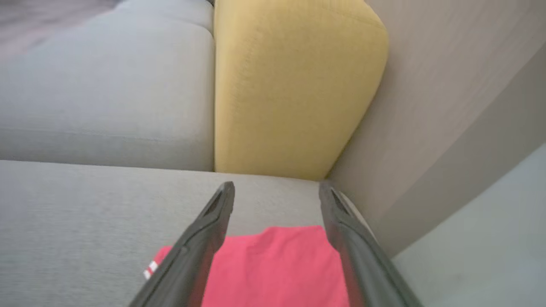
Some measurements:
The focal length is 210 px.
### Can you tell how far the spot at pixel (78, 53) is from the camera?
about 58.5 centimetres

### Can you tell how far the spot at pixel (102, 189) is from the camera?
about 30.2 centimetres

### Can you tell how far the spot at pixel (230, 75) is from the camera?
about 39.2 centimetres

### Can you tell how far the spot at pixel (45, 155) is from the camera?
about 40.0 centimetres

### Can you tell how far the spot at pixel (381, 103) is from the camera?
about 43.5 centimetres

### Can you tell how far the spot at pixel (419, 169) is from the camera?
about 36.5 centimetres

